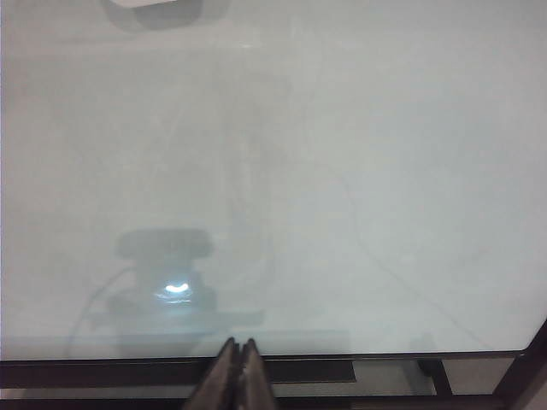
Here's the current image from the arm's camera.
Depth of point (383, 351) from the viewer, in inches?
20.4 in, roughly.
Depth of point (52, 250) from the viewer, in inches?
14.9 in, roughly.
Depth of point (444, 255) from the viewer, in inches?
15.7 in, roughly.
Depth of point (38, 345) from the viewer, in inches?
18.9 in, roughly.
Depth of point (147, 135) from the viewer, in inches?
11.9 in, roughly.
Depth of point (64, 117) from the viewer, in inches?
11.5 in, roughly.
